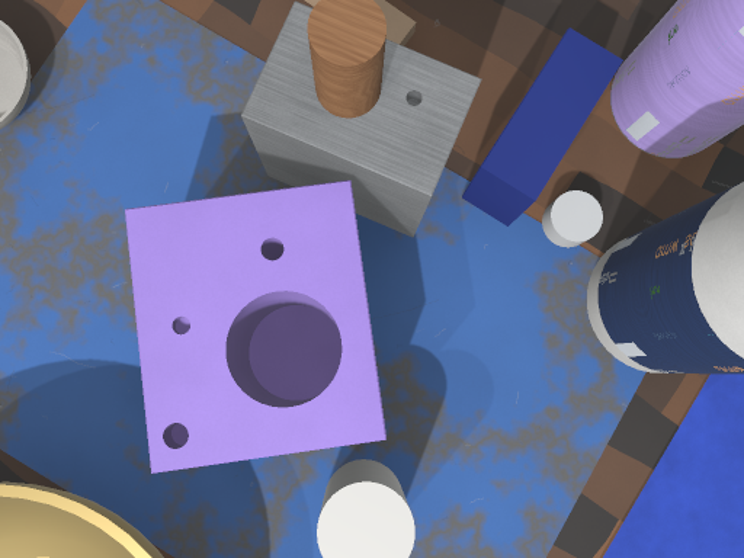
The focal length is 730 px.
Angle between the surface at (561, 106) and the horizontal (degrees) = 0
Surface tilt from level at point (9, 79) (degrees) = 0
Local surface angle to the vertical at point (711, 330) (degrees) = 0
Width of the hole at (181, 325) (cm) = 0.6
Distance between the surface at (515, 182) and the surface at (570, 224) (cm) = 4.7
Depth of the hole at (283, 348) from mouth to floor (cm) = 5.5
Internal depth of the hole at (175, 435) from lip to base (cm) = 1.1
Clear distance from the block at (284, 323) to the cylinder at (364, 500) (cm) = 1.3
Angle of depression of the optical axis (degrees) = 83
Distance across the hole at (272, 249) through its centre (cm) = 0.8
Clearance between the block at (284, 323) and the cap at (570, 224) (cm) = 8.3
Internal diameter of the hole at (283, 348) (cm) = 3.9
